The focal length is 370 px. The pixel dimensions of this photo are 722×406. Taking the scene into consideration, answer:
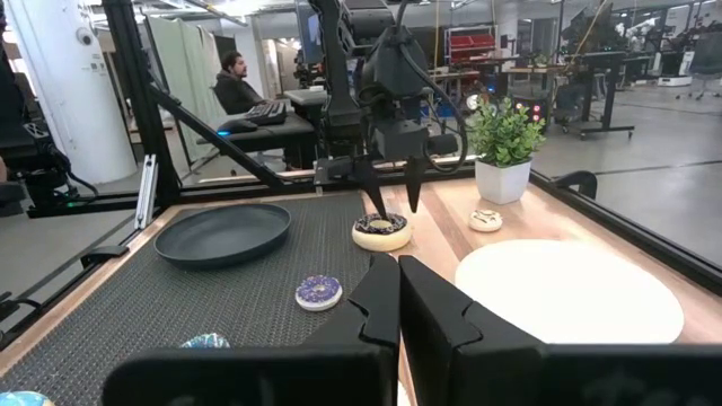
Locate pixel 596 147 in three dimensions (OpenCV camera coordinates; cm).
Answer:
(198.4, -50.8, 310.9)

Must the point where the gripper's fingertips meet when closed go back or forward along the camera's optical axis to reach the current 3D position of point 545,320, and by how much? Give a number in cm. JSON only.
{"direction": "forward", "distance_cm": 22.9}

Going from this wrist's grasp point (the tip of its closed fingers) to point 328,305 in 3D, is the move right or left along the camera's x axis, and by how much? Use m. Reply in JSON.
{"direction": "left", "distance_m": 0.045}

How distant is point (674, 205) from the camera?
220.6 cm

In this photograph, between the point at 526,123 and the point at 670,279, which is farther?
the point at 526,123

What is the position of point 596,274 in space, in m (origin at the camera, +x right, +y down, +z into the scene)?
(0.253, 0.073, 0.396)

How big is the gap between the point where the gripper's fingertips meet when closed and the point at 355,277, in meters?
0.34

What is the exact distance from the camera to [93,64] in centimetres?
316.7

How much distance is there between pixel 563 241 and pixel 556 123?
344.4 centimetres

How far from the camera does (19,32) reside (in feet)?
9.57

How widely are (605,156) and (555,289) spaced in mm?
3202

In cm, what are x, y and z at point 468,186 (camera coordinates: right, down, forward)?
(20.4, -3.9, 71.0)

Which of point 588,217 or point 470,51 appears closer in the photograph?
point 588,217

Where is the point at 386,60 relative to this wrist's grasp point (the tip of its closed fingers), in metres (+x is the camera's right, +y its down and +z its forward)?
(0.016, -0.178, 0.292)

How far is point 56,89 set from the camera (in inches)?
120.89

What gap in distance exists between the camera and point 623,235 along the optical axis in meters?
0.48

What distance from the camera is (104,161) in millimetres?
3374

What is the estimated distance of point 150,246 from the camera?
1.833ft

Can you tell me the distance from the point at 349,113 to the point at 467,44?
10.688 ft

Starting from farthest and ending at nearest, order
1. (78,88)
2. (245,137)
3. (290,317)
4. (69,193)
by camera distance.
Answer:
(78,88) > (245,137) > (69,193) > (290,317)

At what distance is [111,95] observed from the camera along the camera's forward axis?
10.946 feet

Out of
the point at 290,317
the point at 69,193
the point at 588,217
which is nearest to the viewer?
the point at 290,317

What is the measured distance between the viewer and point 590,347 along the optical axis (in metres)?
0.04

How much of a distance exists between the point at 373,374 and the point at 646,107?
4.11 m

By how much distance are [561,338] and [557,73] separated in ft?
12.08

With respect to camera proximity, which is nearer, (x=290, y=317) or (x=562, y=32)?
(x=290, y=317)

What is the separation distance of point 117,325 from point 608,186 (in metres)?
2.95
